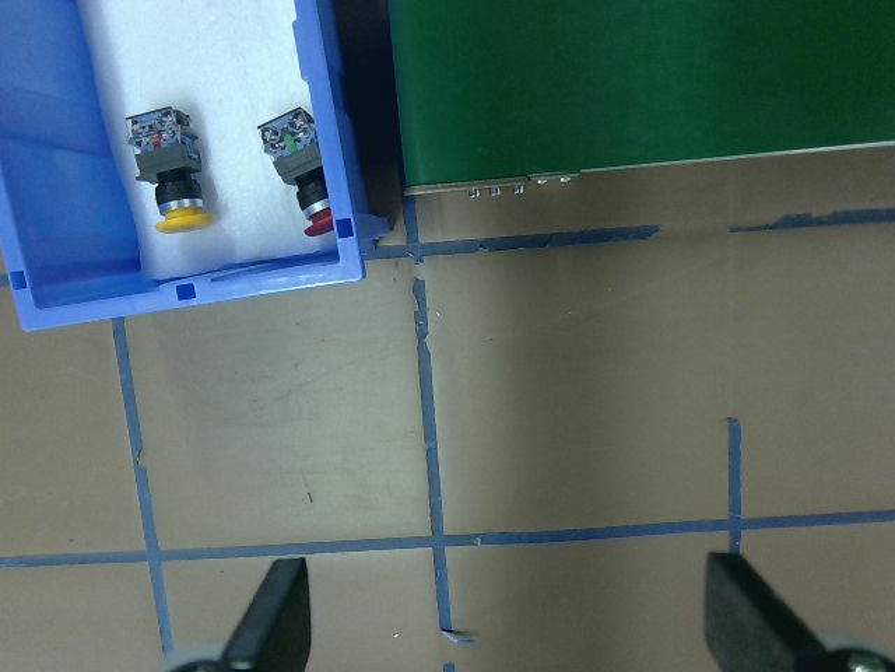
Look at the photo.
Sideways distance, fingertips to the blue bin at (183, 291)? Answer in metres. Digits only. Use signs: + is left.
+0.167
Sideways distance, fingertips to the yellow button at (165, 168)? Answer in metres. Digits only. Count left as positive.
+0.206
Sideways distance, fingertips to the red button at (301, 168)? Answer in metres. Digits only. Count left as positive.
+0.114
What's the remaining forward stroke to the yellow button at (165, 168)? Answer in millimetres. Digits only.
290
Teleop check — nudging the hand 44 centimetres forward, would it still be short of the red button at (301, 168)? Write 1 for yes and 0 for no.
0
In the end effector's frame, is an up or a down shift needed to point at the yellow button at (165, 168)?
up
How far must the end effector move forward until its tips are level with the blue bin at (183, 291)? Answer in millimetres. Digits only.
217
